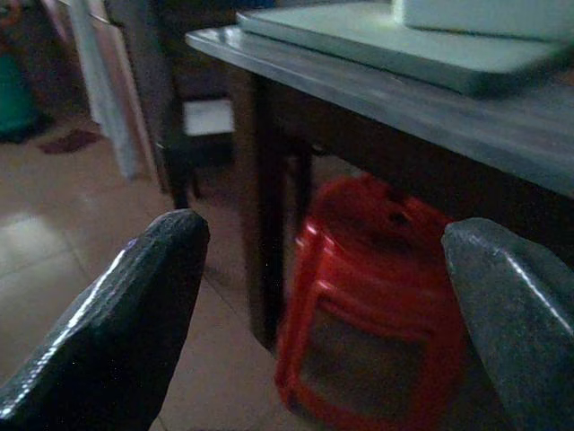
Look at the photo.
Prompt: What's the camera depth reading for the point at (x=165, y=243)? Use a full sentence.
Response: Looking through the camera, the point at (x=165, y=243) is about 7.8 cm away.

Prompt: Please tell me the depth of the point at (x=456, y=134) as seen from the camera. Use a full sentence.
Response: Relative to the camera, the point at (x=456, y=134) sits at a depth of 26.4 cm.

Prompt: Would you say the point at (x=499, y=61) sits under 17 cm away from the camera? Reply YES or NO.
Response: NO.

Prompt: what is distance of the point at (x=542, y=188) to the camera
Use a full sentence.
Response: The point at (x=542, y=188) sits 26.0 cm from the camera.

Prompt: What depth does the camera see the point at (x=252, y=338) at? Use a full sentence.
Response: The point at (x=252, y=338) has a depth from the camera of 95.3 cm.

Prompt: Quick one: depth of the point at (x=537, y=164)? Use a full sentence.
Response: Seen from the camera, the point at (x=537, y=164) lies at a depth of 22.6 cm.

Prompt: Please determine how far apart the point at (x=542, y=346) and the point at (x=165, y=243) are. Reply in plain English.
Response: Straight-line distance, the point at (x=542, y=346) to the point at (x=165, y=243): 7.3 cm.

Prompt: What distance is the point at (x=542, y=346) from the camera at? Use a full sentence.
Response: Along the camera's viewing axis, the point at (x=542, y=346) is 6.3 cm out.

